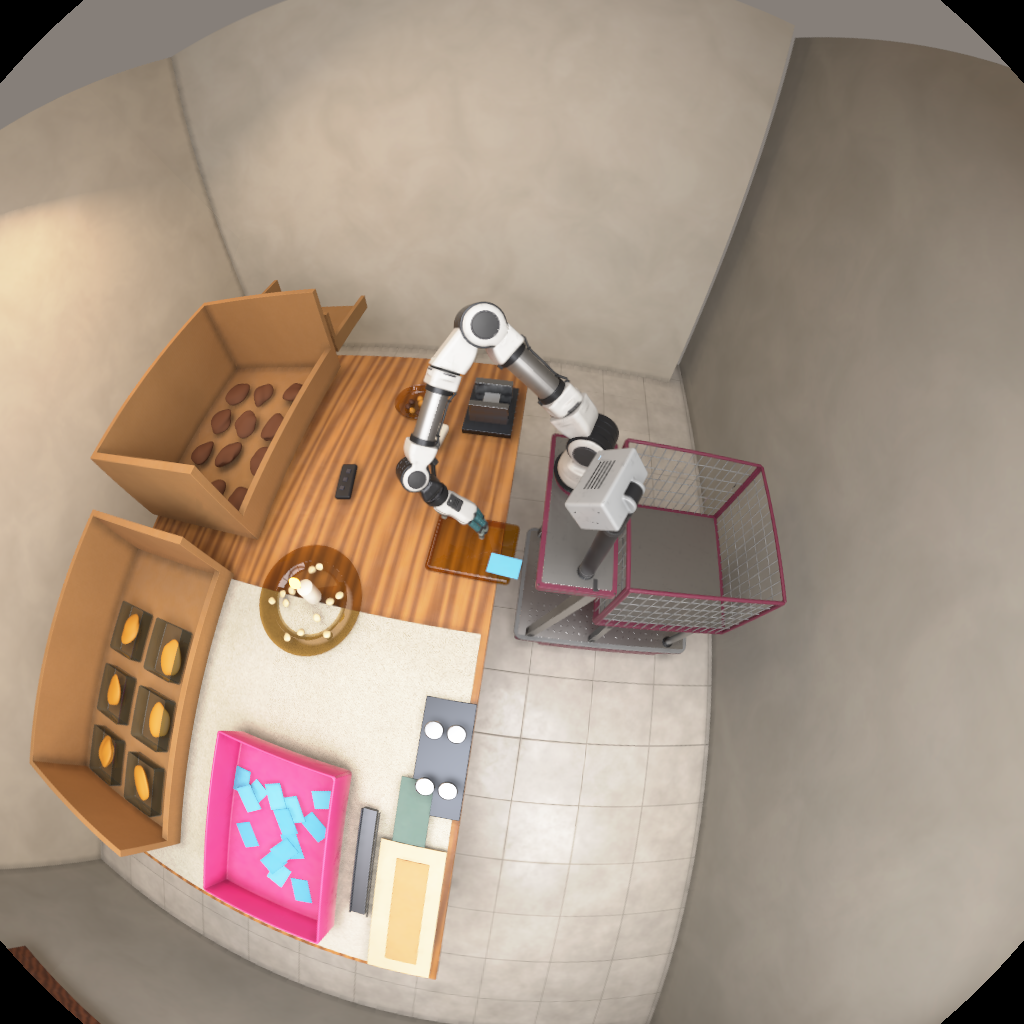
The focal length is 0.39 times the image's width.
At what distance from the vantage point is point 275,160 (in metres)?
1.390

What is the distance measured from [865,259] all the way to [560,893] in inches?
109.20

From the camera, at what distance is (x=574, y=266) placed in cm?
201.3

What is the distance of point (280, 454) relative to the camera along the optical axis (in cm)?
127.6

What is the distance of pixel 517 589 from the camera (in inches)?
75.41

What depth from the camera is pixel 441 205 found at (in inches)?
68.55

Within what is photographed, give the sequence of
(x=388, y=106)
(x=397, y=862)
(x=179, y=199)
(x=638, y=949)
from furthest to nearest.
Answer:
(x=179, y=199)
(x=388, y=106)
(x=638, y=949)
(x=397, y=862)

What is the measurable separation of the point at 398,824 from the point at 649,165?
9.142 ft

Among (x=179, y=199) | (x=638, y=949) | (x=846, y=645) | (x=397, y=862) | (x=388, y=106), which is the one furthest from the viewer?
(x=179, y=199)

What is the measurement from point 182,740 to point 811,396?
249.9 centimetres

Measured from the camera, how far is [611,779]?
4.892 feet

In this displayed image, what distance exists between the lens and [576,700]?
1.670 meters

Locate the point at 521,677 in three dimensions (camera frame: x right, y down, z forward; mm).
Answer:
(43, 748, 1715)

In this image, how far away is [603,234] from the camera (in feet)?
5.903

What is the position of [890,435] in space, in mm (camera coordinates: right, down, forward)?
(1115, -225, 797)

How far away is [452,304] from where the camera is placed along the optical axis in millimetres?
2357

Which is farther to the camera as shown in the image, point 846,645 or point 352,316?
point 352,316

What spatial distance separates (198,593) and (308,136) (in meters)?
2.328

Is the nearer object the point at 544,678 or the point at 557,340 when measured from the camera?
the point at 544,678

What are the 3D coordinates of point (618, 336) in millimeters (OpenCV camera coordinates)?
(700, -1153, 2411)

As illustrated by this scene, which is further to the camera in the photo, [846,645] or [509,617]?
[509,617]

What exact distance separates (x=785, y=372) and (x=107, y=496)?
3482mm

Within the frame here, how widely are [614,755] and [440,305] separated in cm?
274.8
